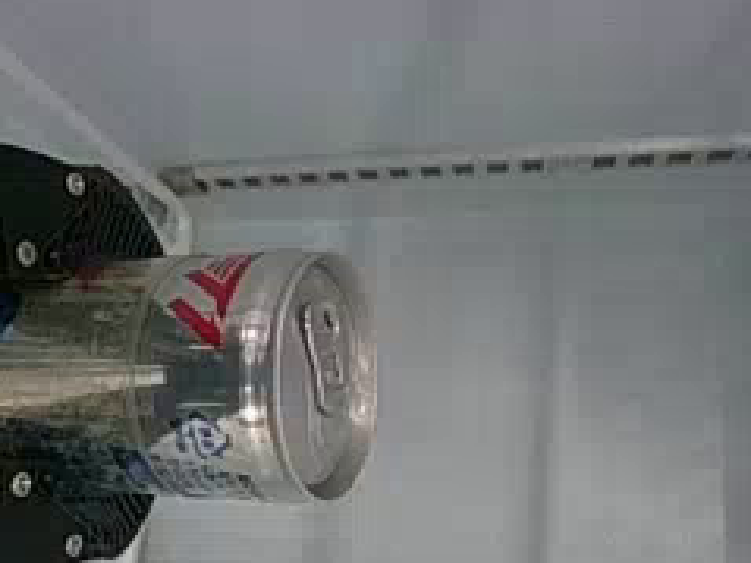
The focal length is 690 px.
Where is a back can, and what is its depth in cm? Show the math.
Position in the image: (171, 375)
Edges: (91, 272), (91, 485)
Span in the image = 485 - 272 = 213 px
Physical span ~ 4.6 cm
Depth = focal length * physical span / span in the image = 690 * 4.6 / 213 = 14.9 cm
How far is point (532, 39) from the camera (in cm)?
21.3
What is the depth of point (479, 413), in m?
0.300
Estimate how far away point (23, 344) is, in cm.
14.4
